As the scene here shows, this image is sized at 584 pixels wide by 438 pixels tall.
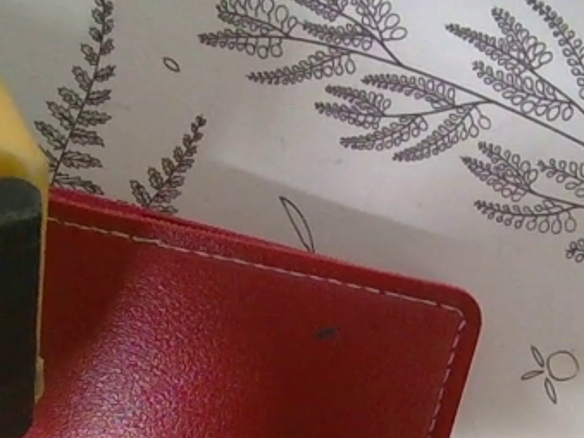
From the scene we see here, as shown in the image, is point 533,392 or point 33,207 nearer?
point 33,207

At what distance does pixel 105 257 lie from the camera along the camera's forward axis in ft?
0.336

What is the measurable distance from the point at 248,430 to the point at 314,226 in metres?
0.036

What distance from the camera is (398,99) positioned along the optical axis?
0.116 metres

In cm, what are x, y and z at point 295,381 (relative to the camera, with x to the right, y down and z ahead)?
(0.1, 2.5, 10.4)

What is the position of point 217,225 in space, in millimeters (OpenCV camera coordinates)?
(-13, 1, 120)

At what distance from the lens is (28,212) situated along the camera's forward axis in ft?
0.221

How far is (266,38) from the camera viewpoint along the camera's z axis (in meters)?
0.117

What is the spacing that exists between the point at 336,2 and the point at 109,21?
38 millimetres

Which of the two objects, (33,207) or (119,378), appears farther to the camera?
(119,378)

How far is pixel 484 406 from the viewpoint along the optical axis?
118 mm

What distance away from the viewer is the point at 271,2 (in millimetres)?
117

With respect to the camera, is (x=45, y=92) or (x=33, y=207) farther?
(x=45, y=92)

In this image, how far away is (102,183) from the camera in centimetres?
12.1

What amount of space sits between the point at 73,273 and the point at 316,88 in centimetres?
5.0

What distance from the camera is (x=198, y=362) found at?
0.104 metres

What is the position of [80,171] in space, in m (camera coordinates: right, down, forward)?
(-0.036, -0.008, 0.121)

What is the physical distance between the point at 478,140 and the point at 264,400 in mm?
57

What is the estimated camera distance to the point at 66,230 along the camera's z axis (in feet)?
0.336
